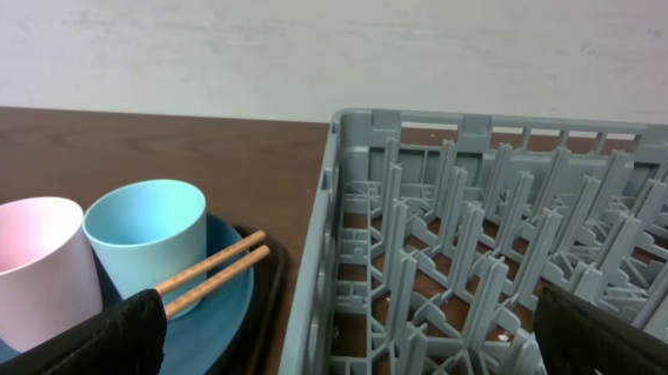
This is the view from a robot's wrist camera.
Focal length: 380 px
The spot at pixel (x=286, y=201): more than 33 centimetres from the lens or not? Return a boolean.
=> True
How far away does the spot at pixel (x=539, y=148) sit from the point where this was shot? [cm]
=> I'd say 40.7 centimetres.
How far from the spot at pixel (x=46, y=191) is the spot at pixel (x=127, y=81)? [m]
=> Approximately 0.244 metres.
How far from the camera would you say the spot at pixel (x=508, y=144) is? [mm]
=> I'd estimate 396 millimetres.
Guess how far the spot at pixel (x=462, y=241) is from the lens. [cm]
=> The spot at pixel (x=462, y=241) sits about 28.5 centimetres away.
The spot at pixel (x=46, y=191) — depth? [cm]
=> I'd say 43.3 centimetres.
